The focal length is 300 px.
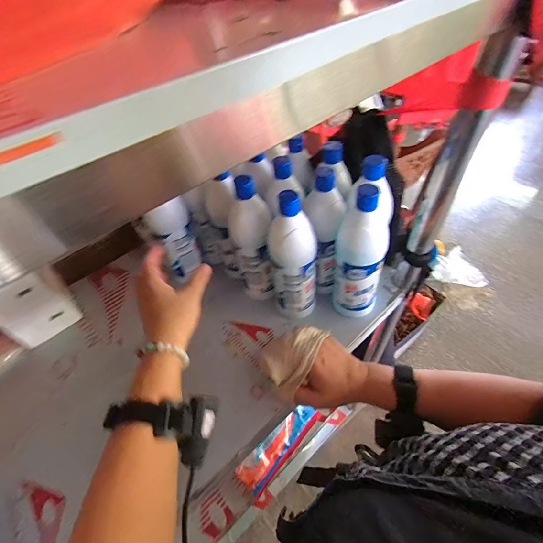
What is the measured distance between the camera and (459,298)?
176.9cm

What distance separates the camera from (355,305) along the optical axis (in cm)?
47.9

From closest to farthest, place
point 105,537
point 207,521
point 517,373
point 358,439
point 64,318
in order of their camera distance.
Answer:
point 105,537 < point 64,318 < point 207,521 < point 358,439 < point 517,373

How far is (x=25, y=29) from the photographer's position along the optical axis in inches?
4.33

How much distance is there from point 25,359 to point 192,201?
0.39m

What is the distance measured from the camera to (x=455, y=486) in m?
0.23

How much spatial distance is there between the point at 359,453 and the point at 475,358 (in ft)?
4.84

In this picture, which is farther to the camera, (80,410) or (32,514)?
(80,410)

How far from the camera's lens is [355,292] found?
45.7 cm

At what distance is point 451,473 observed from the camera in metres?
0.25

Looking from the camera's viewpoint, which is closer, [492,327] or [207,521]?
[207,521]

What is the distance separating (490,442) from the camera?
0.862ft

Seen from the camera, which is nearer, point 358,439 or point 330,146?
point 330,146

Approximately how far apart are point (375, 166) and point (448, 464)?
0.35 metres

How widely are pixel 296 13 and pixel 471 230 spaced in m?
2.57

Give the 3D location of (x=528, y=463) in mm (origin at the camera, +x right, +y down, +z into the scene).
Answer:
(195, 146, 230)

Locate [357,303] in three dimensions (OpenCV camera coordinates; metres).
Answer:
(0.135, 0.050, 0.475)

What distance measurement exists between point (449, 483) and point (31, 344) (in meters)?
0.61

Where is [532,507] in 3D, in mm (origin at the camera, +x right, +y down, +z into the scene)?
(171, 155, 199)

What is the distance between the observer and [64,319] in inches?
21.29

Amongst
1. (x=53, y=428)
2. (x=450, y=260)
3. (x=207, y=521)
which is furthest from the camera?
(x=450, y=260)

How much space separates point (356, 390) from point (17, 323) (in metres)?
0.54

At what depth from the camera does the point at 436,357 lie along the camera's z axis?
1549 mm
